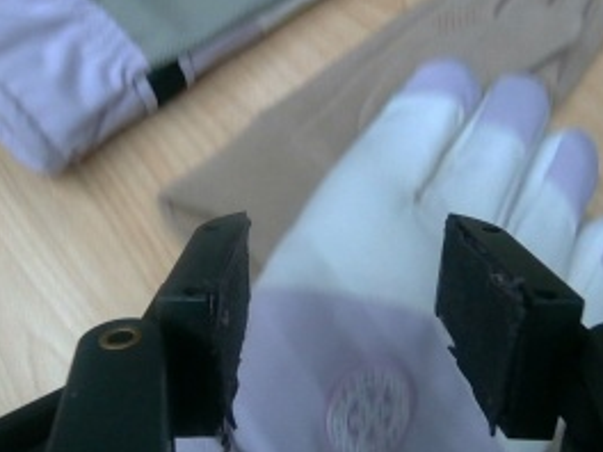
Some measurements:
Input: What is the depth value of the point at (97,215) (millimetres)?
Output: Roughly 206 mm
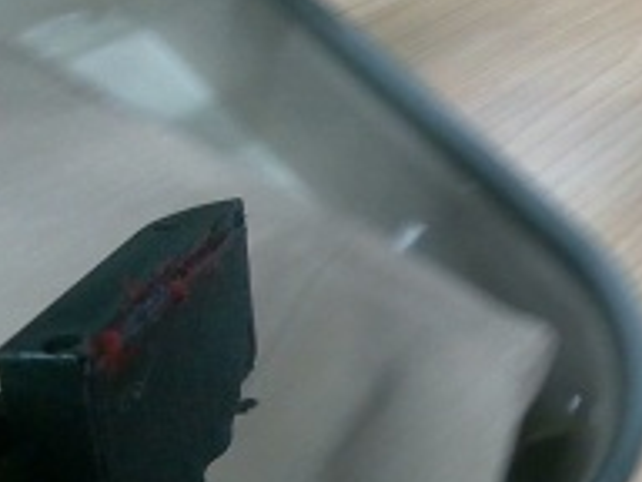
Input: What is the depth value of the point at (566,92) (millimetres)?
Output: Roughly 265 mm
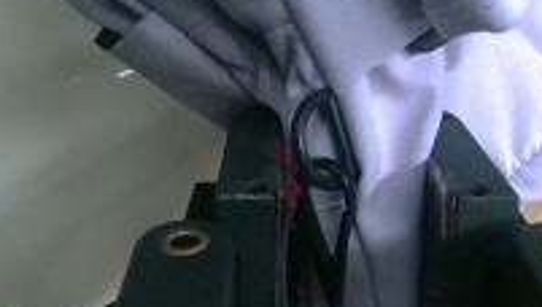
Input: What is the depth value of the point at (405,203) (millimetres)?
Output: Roughly 88 mm
